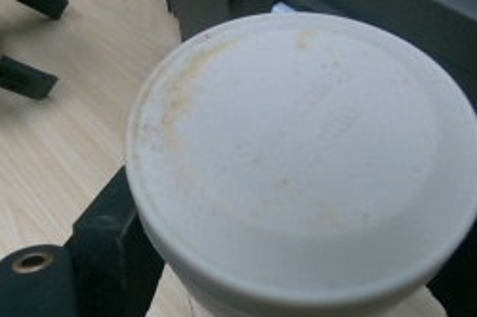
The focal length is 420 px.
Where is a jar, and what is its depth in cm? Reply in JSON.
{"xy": [306, 163], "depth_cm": 6.7}
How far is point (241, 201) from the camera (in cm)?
6.4
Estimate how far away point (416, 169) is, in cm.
6.7
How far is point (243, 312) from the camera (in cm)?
6.3
